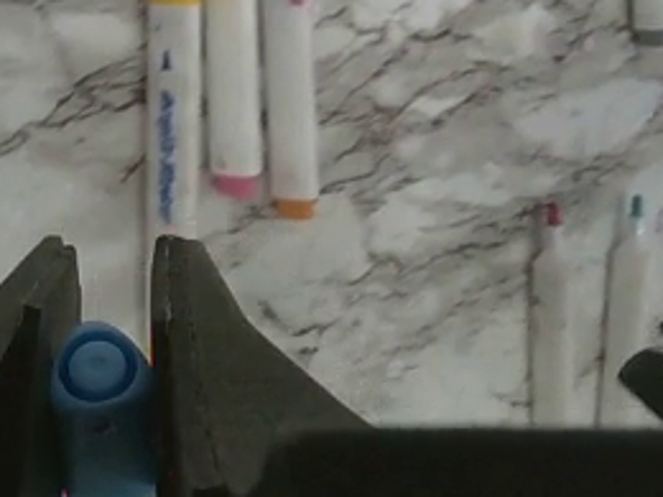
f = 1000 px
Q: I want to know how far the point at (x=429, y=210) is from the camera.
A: Close to 31.2 centimetres.
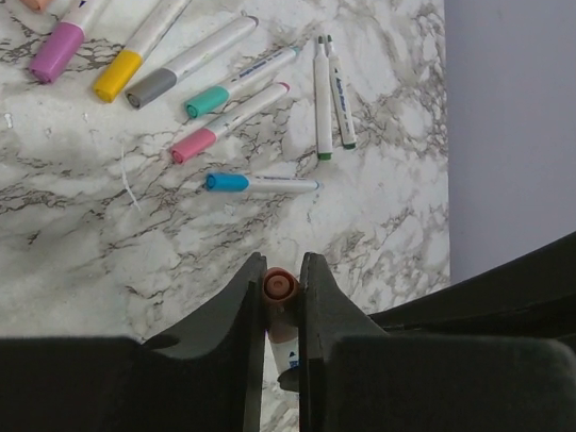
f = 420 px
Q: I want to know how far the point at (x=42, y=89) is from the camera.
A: Close to 20.9 centimetres.
